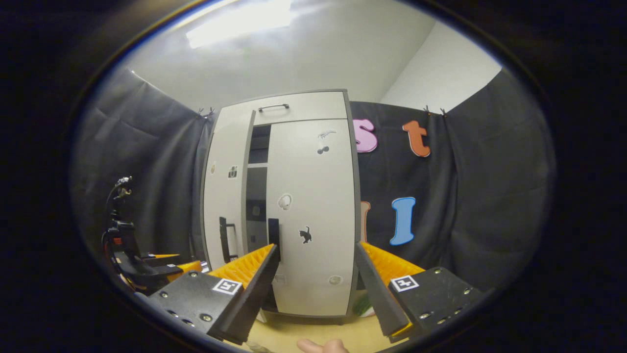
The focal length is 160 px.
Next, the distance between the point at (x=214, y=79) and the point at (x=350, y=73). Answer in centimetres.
The real-world distance between the point at (x=214, y=79) and the point at (x=350, y=73) is approximately 185.3 centimetres.
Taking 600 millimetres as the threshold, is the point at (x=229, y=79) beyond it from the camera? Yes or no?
Yes.
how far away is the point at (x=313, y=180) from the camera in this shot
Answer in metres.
From the lens, the point at (x=313, y=180) is about 0.433 metres away.
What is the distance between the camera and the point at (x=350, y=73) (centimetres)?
The estimated depth of the point at (x=350, y=73) from the camera is 160.7 centimetres.
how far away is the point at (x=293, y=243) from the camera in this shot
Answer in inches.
Relative to the camera, the point at (x=293, y=243) sits at a depth of 15.9 inches.
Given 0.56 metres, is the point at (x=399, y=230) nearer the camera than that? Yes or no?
No.
